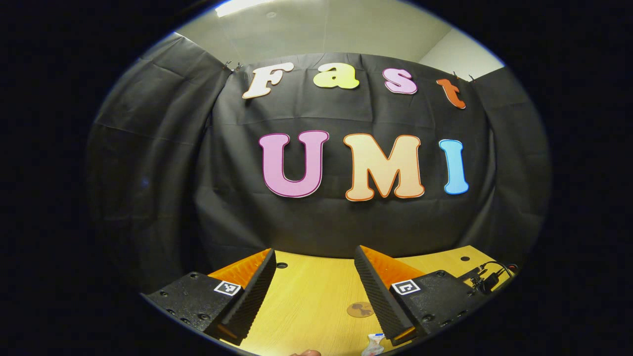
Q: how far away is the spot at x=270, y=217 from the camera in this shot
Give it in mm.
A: 687
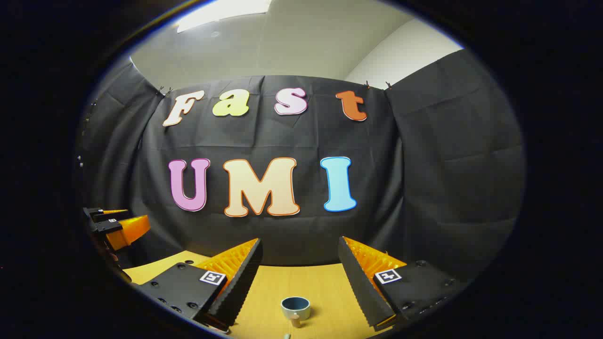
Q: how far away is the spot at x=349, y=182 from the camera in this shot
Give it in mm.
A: 764
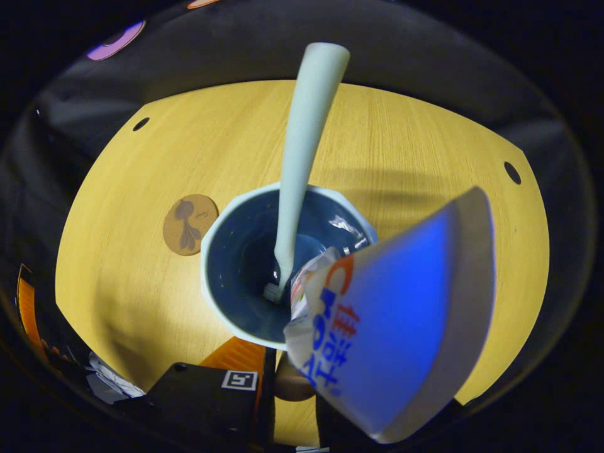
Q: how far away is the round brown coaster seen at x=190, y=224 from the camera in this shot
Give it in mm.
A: 219
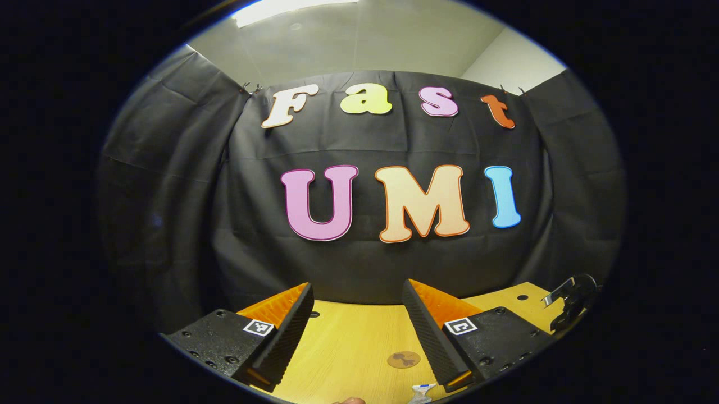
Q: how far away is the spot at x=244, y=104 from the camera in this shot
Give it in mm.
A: 824
